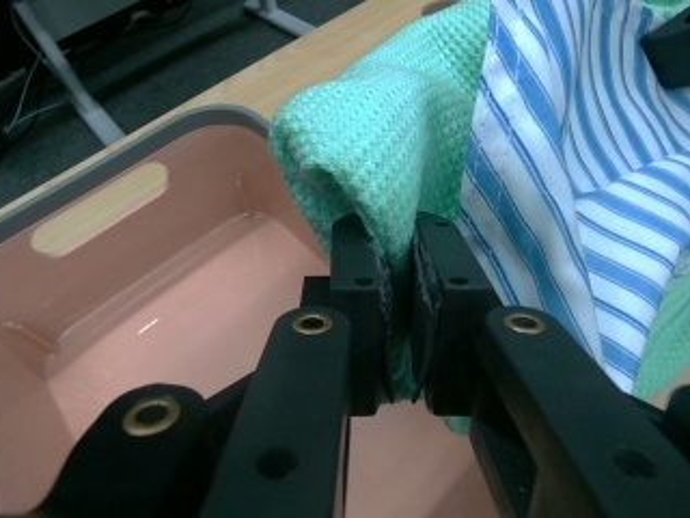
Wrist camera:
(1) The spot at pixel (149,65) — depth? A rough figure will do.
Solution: 1.71 metres
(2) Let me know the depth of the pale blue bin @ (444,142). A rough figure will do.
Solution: No pale blue bin in this image
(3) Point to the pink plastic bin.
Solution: (117,314)
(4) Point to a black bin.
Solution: No black bin in this image
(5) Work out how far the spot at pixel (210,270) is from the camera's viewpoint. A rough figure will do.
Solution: 0.32 metres
